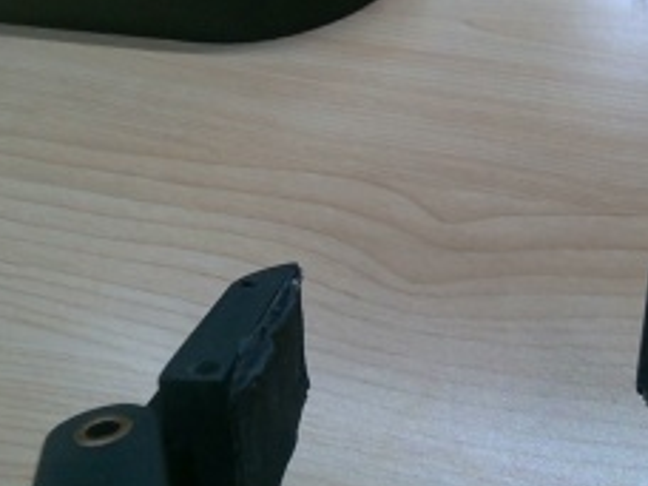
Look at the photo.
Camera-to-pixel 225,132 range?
0.248m.
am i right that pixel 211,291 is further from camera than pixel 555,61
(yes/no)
No.
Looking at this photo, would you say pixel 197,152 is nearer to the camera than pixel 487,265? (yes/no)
No.
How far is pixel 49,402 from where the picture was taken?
0.188m.
